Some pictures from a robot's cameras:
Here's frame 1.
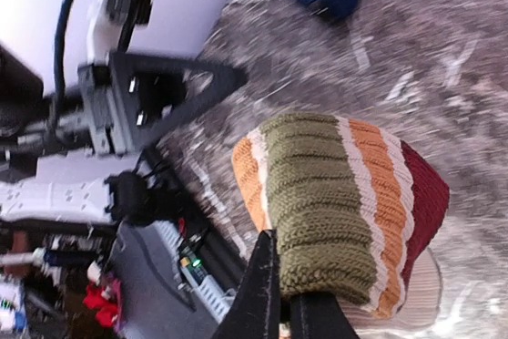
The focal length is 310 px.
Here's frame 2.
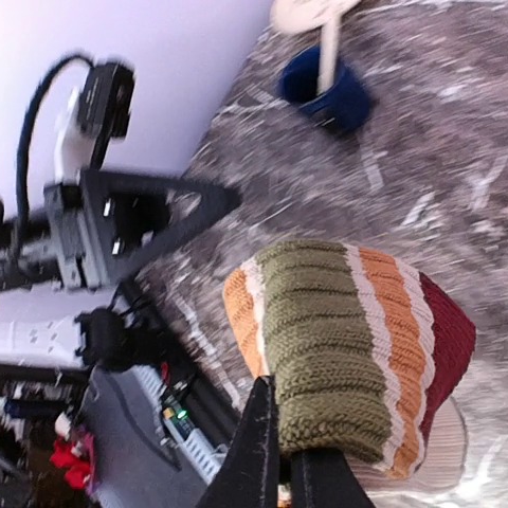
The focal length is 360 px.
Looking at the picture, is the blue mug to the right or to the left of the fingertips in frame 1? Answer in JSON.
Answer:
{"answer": "right"}
